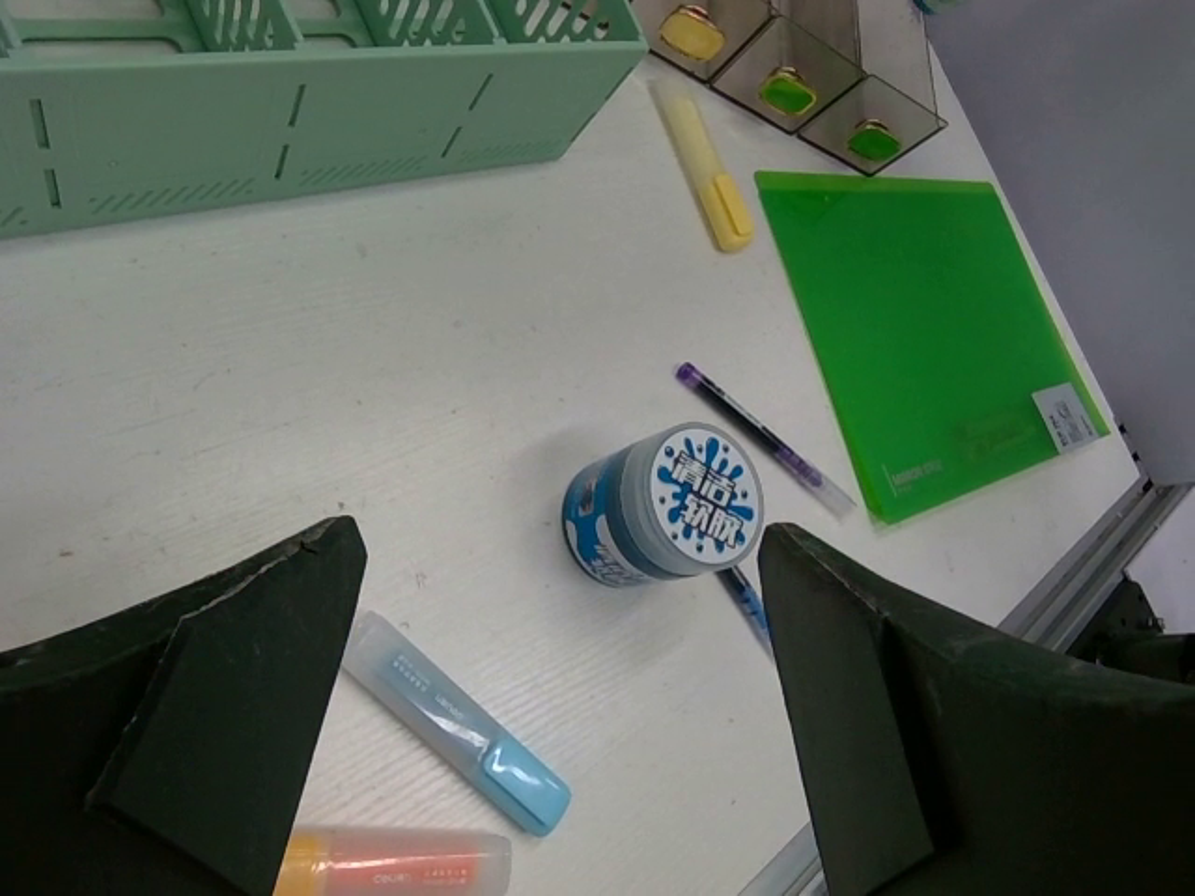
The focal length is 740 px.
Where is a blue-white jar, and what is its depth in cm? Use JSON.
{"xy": [669, 508], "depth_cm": 29.7}
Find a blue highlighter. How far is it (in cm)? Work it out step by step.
Location: (383, 661)
Edges: (433, 747), (475, 702)
Size in pixels = sqrt((475 - 433)^2 + (747 - 702)^2) = 62 px
True size: about 2.3 cm
Depth = focal length * true size / size in pixels = 740 * 2.3 / 62 = 27.5 cm
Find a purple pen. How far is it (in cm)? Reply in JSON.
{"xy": [811, 476], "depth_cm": 43.8}
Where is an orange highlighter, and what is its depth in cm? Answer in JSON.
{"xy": [329, 859], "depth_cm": 25.3}
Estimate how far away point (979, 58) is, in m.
0.702
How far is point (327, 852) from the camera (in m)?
0.255
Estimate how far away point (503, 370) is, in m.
0.355
